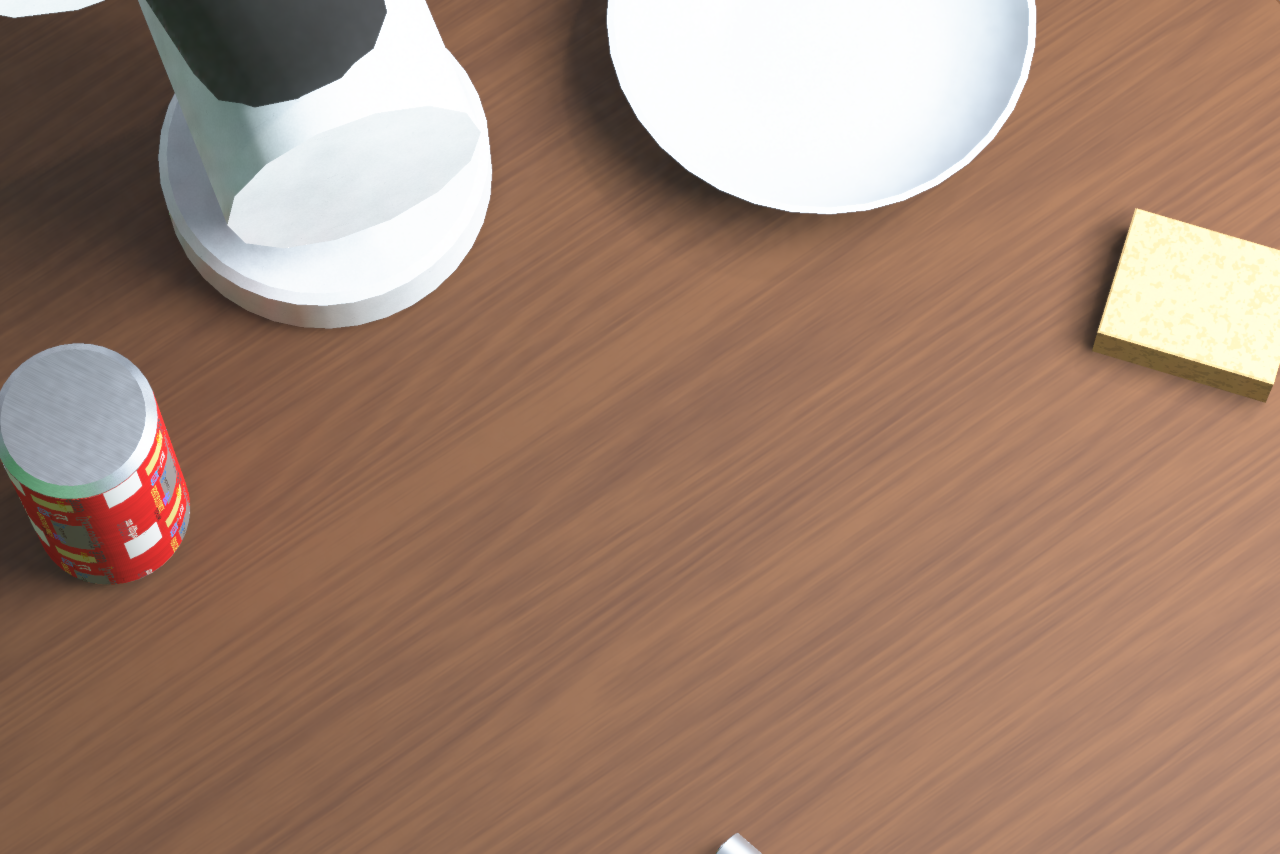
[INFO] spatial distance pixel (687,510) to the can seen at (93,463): 0.27 m.
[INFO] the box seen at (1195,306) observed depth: 1.66 m.
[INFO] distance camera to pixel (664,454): 1.67 m.
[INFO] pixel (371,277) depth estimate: 1.66 m.
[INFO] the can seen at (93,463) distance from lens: 1.54 m.
